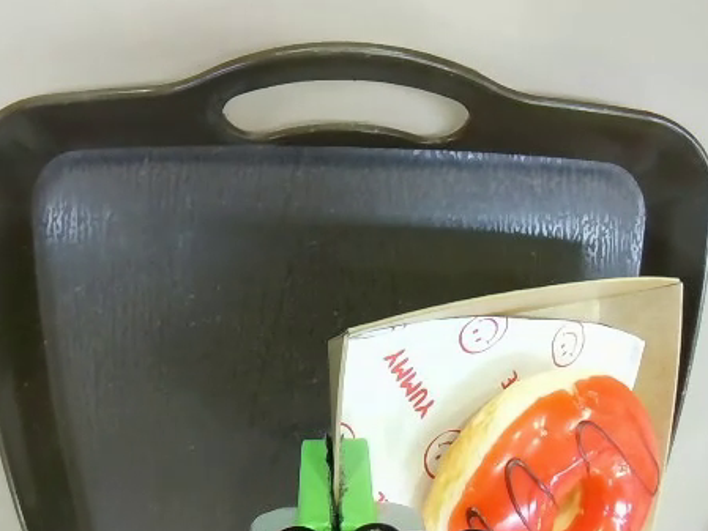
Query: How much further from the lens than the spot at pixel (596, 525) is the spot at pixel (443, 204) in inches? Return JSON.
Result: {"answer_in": 2.2}
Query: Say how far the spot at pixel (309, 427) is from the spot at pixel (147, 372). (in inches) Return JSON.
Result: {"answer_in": 2.8}
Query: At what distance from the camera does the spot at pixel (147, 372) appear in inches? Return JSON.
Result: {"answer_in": 8.7}
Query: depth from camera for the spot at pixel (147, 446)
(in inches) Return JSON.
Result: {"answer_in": 9.0}
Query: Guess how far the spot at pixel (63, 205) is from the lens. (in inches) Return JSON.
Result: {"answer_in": 8.1}
